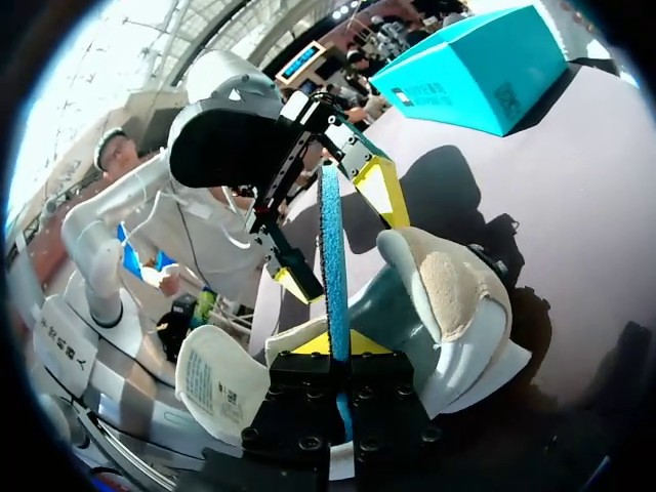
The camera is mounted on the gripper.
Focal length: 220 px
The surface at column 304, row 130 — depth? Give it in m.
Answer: 0.121 m or so.
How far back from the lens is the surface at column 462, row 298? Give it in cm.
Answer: Estimated at 6.6 cm.
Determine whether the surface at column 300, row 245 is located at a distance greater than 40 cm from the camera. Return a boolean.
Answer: True
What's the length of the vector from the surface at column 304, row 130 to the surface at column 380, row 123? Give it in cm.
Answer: Roughly 60.8 cm.
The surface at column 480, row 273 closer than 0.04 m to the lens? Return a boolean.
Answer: False
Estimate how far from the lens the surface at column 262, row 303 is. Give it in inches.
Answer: Around 20.8 in.
